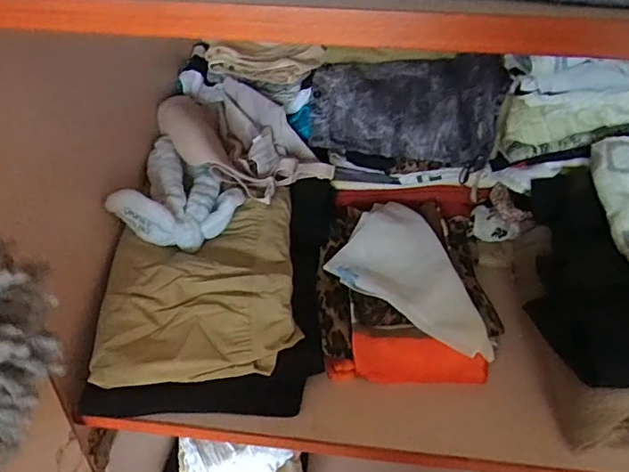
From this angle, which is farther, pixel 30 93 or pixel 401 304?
pixel 401 304

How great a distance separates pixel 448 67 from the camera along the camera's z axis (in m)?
0.844

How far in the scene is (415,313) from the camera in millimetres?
663

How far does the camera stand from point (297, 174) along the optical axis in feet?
2.523

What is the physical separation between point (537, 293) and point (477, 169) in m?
0.208

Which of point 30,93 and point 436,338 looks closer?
point 30,93

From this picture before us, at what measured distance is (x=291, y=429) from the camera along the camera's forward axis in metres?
0.579

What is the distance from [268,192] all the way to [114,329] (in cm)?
26.9

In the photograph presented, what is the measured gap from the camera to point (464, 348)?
63.1cm

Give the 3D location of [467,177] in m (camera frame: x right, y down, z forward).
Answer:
(0.240, -0.092, 0.826)

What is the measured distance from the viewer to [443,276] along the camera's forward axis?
701mm

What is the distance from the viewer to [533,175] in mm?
775

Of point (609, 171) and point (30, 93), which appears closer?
point (30, 93)

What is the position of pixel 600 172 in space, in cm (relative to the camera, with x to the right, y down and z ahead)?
(39.3, -8.8, 72.2)

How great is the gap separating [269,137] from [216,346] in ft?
1.176

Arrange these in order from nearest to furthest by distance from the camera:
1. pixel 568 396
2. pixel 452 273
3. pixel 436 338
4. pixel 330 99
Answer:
1. pixel 568 396
2. pixel 436 338
3. pixel 452 273
4. pixel 330 99

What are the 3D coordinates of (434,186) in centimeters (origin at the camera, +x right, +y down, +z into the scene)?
(19.6, -8.1, 85.9)

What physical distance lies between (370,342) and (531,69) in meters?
0.403

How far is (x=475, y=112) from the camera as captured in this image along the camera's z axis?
777 millimetres

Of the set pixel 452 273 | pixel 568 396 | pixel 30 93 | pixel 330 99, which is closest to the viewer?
pixel 30 93

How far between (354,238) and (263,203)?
0.448 ft

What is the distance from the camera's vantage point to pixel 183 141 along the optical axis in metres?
0.686

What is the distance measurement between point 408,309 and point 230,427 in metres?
0.258
